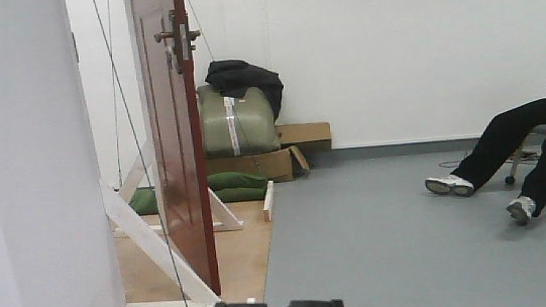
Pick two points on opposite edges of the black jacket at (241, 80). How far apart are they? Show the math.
True size ≈ 59.5 cm
Edge pixels: (209, 66), (280, 98)
Size in pixels = √((280 − 209)² + (98 − 66)²) = 78 px
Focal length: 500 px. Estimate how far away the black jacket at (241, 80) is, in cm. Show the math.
Distance = focal length × true size / size in pixels = 500 × 59.5 / 78 = 381.4 cm
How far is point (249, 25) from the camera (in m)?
3.943
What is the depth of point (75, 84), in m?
1.669
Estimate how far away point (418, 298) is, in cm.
195.9
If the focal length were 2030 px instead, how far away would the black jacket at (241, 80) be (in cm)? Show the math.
Distance = focal length × true size / size in pixels = 2030 × 59.5 / 78 = 1548.5 cm
